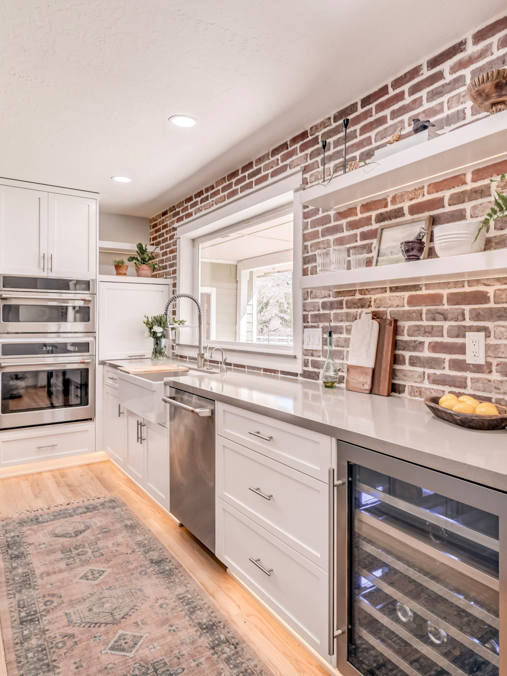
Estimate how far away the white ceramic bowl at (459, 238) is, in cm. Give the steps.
Edges: (433, 241), (485, 233)
True span ≈ 19.4 cm
Span in pixels = √((485 - 433)² + (241 - 233)²) = 53 px
Focal length ≈ 450 px
Depth = focal length × true span / span in pixels = 450 × 19.4 / 53 = 164.7 cm
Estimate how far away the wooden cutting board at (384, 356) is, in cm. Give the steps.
Edges: (388, 318), (381, 394)
True span ≈ 35.5 cm
Span in pixels = √((388 - 381)² + (394 - 318)²) = 76 px
Depth = focal length × true span / span in pixels = 450 × 35.5 / 76 = 210.2 cm
